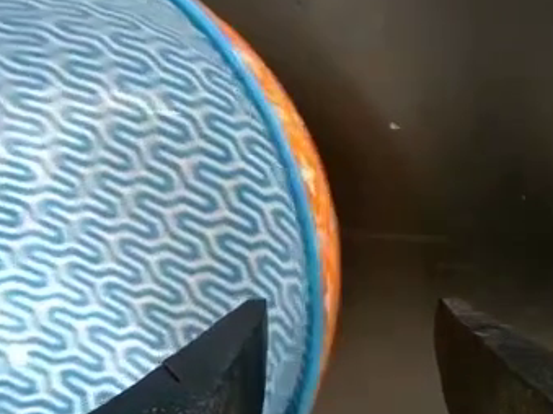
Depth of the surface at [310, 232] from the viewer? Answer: It's 0.097 meters away.
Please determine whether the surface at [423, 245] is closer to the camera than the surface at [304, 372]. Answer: No
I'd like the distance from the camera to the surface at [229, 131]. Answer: Looks like 0.113 meters.
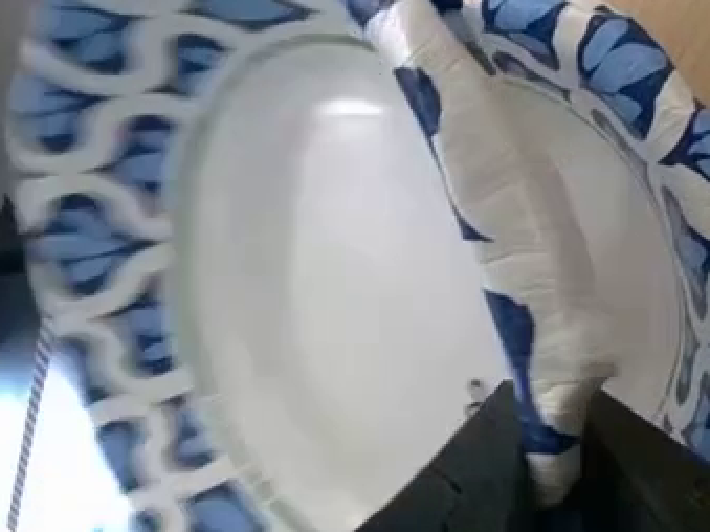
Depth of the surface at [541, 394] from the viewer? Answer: It's 0.081 meters away.
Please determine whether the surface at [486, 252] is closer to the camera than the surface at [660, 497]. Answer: No
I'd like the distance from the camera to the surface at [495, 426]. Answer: Looks like 0.084 meters.
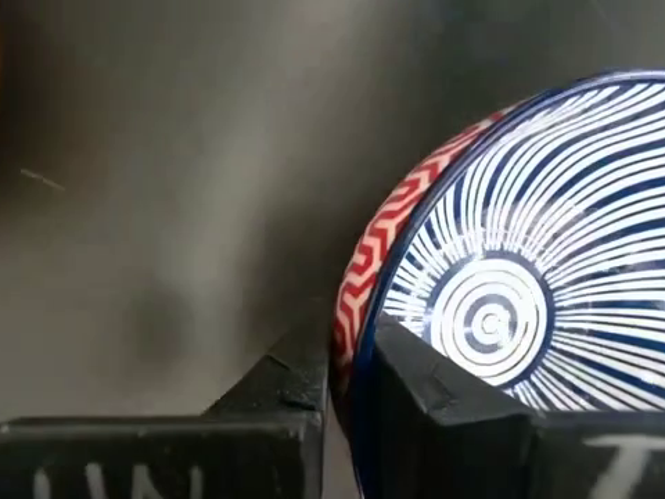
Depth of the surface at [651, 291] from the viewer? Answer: It's 0.136 meters away.
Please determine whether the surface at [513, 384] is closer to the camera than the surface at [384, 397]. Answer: No
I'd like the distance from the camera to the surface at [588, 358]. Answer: Looks like 0.141 meters.
